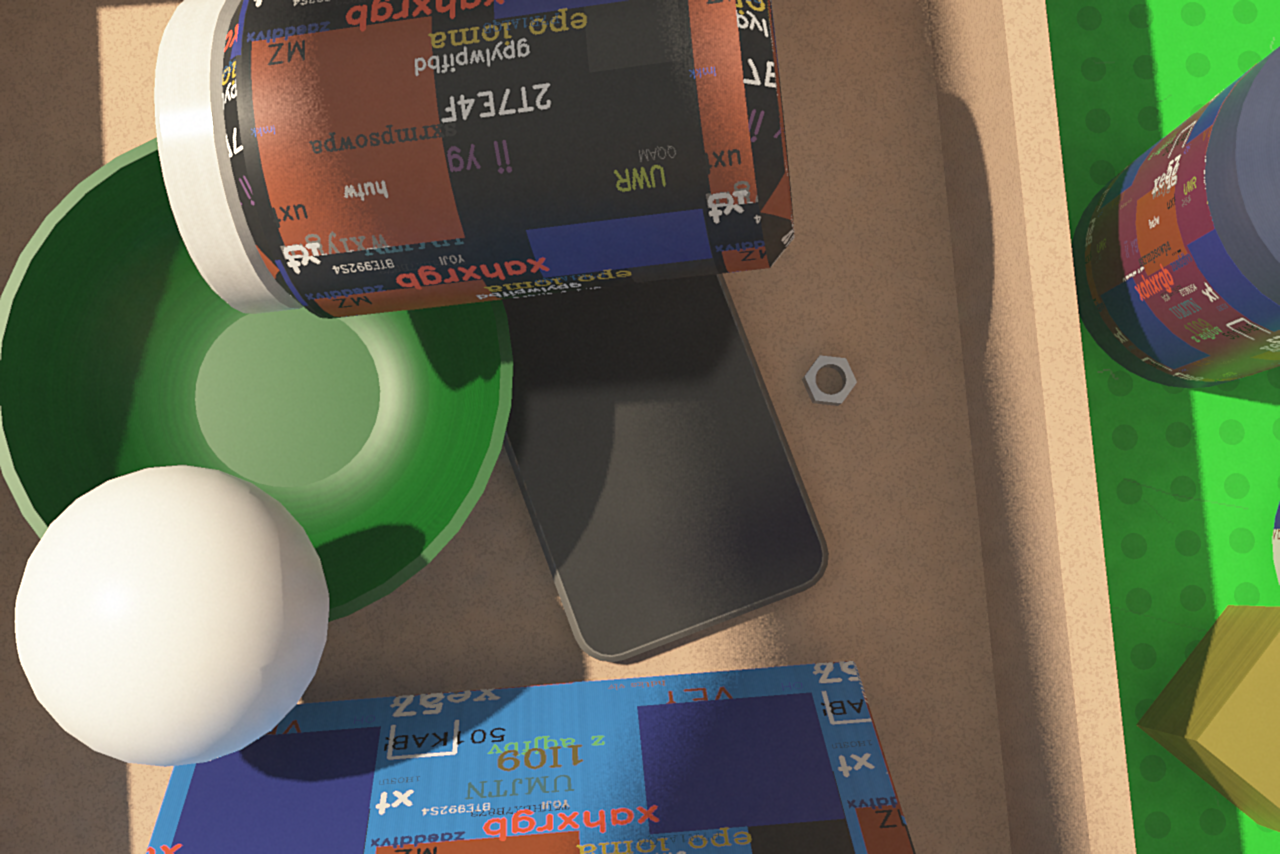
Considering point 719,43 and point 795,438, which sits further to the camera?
point 795,438

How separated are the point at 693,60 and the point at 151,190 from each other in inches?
6.77

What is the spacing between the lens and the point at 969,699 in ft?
1.381

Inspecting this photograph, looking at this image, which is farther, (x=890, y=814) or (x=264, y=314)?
(x=264, y=314)

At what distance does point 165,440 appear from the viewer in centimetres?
41.7

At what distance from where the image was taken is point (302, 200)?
1.012ft

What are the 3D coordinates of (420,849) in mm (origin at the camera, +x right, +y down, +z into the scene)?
(-50, 97, 343)

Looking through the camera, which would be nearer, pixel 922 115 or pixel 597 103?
pixel 597 103

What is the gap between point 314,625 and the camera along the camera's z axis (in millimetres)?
330

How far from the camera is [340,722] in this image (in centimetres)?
38.6

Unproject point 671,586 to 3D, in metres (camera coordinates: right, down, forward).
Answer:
(0.009, 0.044, 0.414)

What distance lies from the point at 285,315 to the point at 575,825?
16.8 cm

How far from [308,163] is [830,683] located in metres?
0.188

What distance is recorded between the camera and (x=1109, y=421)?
433 mm

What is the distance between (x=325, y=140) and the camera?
0.997 feet

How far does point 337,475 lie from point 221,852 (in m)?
0.112

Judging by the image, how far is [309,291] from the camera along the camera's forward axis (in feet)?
1.070

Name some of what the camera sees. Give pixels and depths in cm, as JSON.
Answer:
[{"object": "nut", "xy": [841, 369], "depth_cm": 42.4}]
